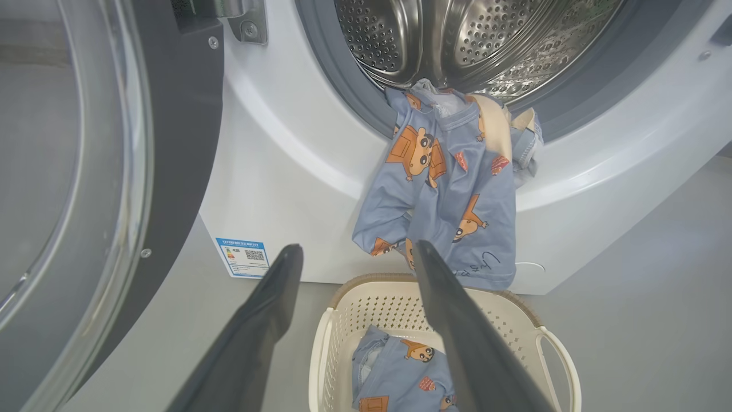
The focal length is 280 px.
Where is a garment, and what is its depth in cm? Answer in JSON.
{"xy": [443, 179], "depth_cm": 28.5}
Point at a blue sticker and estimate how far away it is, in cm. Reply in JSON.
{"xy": [245, 255], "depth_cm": 40.9}
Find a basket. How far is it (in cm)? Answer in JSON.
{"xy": [377, 301], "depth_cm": 40.8}
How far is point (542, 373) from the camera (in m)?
0.336
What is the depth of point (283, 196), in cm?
33.3
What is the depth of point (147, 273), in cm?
18.6
